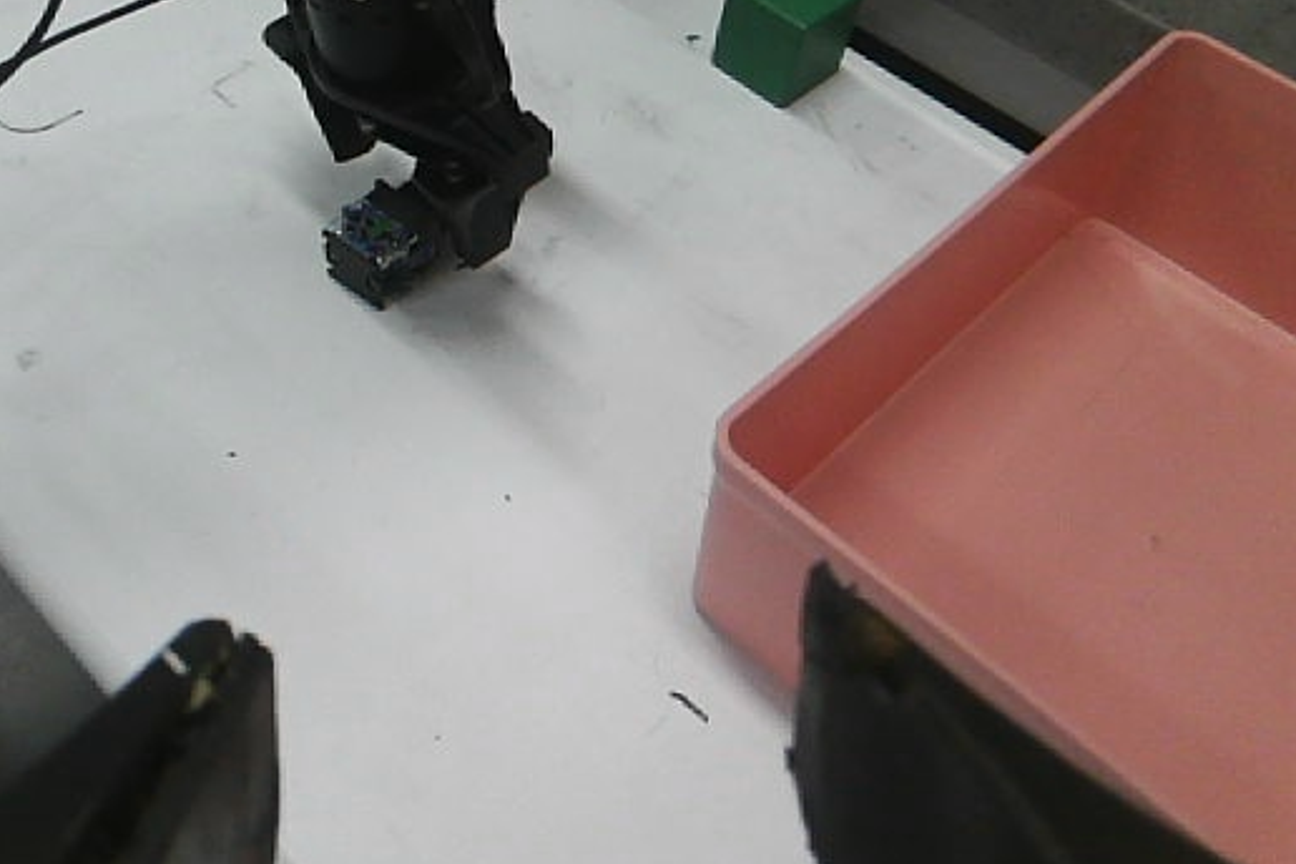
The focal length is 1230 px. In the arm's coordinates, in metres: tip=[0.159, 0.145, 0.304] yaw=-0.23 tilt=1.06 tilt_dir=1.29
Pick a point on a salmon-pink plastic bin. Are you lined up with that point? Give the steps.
Salmon-pink plastic bin: pixel (1046, 443)
Where the gripper would land if lowered straight down: below the image
Error right in the image ≈ 0.235 m
Error up in the image ≈ 0.245 m
Image right, in the arm's axes = (cos(yaw), sin(yaw)) = (cos(-0.23), sin(-0.23)) = (0.974, -0.228)
Image up, in the arm's axes = (-sin(yaw), cos(yaw)) = (0.228, 0.974)
Move = error right × image right + error up × image up = 0.235 × (0.974, -0.228) + 0.245 × (0.228, 0.974) = (0.285, 0.185) m
Goal = tip + move = (0.159, 0.145) + (0.285, 0.185) = (0.444, 0.330) m
Distance to move = √(0.285² + 0.185²) = 0.340 m
Lined up (within 0.02 m)? 0.340 ≥ 0.02, so no
